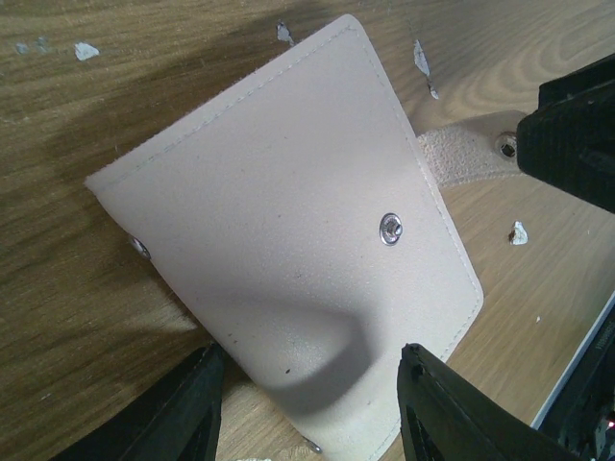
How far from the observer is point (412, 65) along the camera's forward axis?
13.3cm

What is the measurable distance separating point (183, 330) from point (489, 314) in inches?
5.93

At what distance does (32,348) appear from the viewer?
0.074 metres

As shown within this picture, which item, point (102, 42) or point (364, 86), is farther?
point (364, 86)

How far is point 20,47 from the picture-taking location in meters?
0.069

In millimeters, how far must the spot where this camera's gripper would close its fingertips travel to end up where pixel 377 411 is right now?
28

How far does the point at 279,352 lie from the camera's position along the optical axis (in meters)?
0.090

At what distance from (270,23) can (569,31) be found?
0.644 ft

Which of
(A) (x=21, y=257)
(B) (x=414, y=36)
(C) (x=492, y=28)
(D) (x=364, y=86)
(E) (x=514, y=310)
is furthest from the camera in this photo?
(E) (x=514, y=310)

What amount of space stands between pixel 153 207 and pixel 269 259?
2.7cm

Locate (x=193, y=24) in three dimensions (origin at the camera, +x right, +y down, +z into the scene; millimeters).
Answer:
(-26, -49, 87)

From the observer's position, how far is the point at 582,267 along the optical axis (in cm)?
25.4

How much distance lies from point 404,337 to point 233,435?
0.055 metres

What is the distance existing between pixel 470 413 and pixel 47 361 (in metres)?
0.081

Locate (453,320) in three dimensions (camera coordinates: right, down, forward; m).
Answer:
(0.048, 0.028, 0.124)

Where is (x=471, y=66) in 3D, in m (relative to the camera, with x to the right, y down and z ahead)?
(0.068, -0.069, 0.154)

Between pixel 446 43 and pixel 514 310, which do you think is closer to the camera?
pixel 446 43

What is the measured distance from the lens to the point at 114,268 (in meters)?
0.082

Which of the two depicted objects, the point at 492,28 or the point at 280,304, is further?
the point at 492,28

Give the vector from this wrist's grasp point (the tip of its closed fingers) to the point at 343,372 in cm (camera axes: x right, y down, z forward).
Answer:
(0.9, 0.2, 0.4)

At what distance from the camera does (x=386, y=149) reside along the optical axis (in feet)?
0.334

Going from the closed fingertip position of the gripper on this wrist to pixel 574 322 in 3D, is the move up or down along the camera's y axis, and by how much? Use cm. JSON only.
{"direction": "down", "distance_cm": 2.6}

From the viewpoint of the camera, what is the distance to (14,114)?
0.227ft

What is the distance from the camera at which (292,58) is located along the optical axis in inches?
3.34

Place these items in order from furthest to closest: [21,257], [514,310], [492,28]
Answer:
[514,310] → [492,28] → [21,257]

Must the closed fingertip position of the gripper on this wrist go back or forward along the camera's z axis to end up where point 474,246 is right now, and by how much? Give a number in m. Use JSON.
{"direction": "forward", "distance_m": 0.073}

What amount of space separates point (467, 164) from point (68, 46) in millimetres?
105
